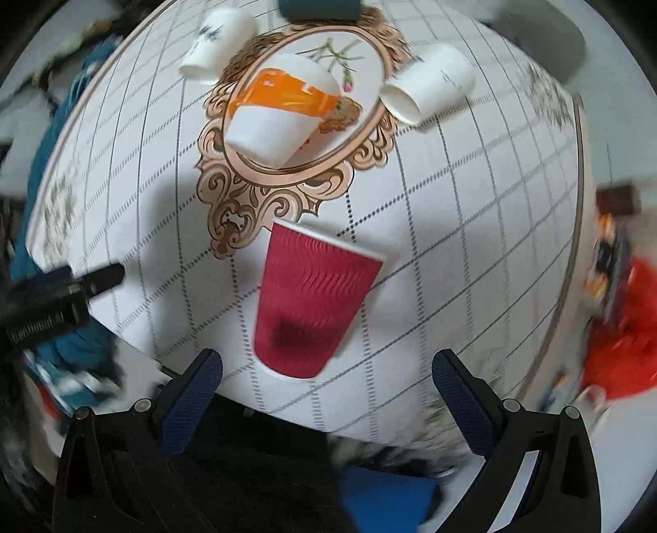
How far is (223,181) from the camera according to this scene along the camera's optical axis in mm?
235

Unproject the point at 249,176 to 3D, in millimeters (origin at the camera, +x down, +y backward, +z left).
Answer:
(-104, -235, 78)

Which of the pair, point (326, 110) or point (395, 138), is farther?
point (395, 138)

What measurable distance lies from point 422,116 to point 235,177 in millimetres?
200

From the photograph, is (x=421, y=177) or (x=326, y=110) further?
(x=421, y=177)

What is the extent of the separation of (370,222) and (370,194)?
0.03 meters

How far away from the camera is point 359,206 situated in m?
0.24

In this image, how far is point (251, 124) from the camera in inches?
7.04

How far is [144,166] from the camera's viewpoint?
233 mm

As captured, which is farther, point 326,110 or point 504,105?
point 504,105

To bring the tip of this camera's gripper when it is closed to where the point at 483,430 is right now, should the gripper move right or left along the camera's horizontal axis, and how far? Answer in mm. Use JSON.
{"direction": "right", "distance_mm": 50}

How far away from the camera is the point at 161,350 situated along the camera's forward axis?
0.830 ft

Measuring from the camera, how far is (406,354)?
0.25 meters

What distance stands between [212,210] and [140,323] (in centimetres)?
17.1

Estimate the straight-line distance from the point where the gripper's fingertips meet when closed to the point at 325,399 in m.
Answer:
0.16

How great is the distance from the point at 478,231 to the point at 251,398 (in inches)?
12.43

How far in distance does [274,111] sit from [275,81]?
0.03 m

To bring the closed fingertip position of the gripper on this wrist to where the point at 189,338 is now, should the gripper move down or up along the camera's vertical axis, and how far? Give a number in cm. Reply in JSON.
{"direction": "down", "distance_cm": 3.2}

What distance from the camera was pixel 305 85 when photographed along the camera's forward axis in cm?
16.3

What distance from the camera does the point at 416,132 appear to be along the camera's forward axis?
0.751 ft

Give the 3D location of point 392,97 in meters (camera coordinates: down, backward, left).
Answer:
(-0.188, -0.208, -0.069)

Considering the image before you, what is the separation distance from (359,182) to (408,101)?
0.340 feet

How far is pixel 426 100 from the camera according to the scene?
0.19 meters

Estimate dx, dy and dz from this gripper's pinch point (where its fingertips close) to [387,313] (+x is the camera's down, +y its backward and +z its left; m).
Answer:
(-0.001, -0.117, -0.059)

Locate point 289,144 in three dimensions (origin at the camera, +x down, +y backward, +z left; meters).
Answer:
(-0.118, -0.200, 0.033)
